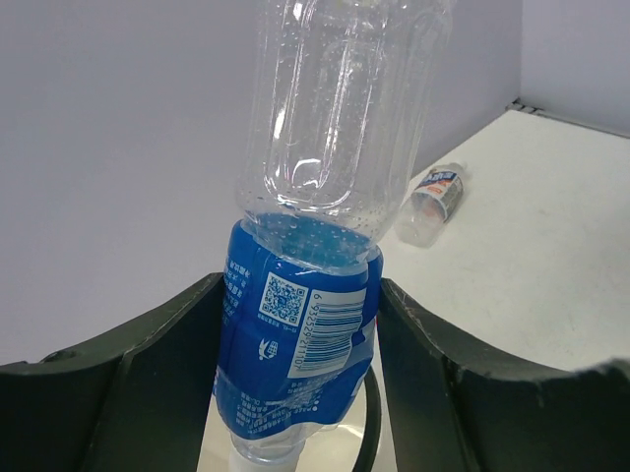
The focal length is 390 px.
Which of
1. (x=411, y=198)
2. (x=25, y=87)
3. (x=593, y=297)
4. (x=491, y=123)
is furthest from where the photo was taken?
(x=491, y=123)

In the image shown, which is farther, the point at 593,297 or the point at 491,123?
the point at 491,123

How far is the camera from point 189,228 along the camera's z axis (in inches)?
25.26

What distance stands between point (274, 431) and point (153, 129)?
1.678 feet

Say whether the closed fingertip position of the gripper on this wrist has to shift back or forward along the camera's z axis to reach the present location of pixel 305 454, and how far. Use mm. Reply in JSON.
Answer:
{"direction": "forward", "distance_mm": 350}

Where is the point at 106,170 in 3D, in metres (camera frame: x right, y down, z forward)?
(-0.286, -0.097, 0.533)

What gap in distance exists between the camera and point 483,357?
0.243ft

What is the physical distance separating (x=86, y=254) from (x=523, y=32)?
935 millimetres

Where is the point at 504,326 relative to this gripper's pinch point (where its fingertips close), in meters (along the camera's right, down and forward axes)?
(0.267, 0.101, 0.376)

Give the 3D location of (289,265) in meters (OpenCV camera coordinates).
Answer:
(-0.006, 0.007, 0.108)

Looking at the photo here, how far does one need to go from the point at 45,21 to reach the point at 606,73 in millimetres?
896

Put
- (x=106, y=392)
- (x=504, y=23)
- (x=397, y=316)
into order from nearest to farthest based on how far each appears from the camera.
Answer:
(x=106, y=392)
(x=397, y=316)
(x=504, y=23)

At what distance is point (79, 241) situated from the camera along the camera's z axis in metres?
0.560

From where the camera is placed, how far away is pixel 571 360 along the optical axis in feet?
1.537

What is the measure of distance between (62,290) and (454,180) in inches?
26.07

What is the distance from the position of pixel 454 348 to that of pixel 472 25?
82.5 centimetres

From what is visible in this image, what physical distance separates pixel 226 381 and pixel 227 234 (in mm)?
576

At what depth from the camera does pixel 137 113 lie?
0.517 m

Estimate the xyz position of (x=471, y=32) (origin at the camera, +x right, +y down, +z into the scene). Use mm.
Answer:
(304, -399, 736)

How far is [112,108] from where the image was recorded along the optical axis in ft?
1.639

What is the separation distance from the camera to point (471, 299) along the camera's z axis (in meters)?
0.572

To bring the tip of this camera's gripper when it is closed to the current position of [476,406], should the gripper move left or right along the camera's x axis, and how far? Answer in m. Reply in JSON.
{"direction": "right", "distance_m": 0.028}

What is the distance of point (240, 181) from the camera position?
635 mm

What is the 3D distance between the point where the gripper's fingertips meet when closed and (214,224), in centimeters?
53.9

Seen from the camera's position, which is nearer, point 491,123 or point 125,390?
point 125,390

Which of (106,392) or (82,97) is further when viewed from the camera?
(82,97)

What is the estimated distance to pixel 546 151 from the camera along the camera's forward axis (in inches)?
28.89
